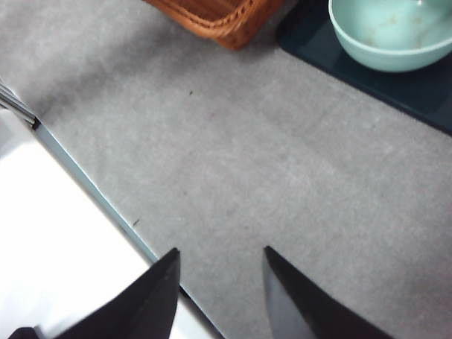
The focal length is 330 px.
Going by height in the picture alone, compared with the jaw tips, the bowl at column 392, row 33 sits higher.
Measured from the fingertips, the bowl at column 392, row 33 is 31.4 cm away.
